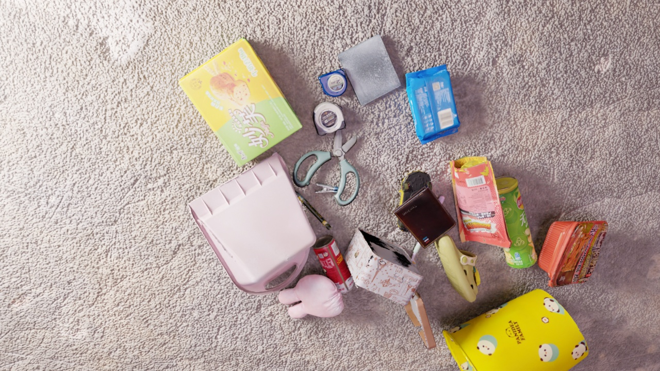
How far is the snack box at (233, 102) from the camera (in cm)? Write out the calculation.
Edge pixels: (211, 58), (271, 147)
True span across the line of sight ~ 21.8 cm
Span in the image = sqrt((271 - 211)**2 + (147 - 58)**2) = 107 px
Focal length ~ 470 px
Distance = focal length * true span / span in the image = 470 * 21.8 / 107 = 95.8 cm
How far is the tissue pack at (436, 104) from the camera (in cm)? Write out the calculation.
Edge pixels: (424, 69), (440, 137)
True span across the line of sight ~ 14.8 cm
Span in the image = sqrt((440 - 424)**2 + (137 - 69)**2) = 70 px
Distance = focal length * true span / span in the image = 470 * 14.8 / 70 = 99.4 cm
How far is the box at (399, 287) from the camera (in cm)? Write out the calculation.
Edge pixels: (345, 259), (433, 336)
True span across the line of sight ~ 26.3 cm
Span in the image = sqrt((433 - 345)**2 + (336 - 259)**2) = 117 px
Distance = focal length * true span / span in the image = 470 * 26.3 / 117 = 105.6 cm
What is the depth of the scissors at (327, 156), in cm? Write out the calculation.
Edge pixels: (339, 130), (339, 205)
True span across the line of sight ~ 16.4 cm
Span in the image = 205 - 130 = 75 px
Distance = focal length * true span / span in the image = 470 * 16.4 / 75 = 102.8 cm
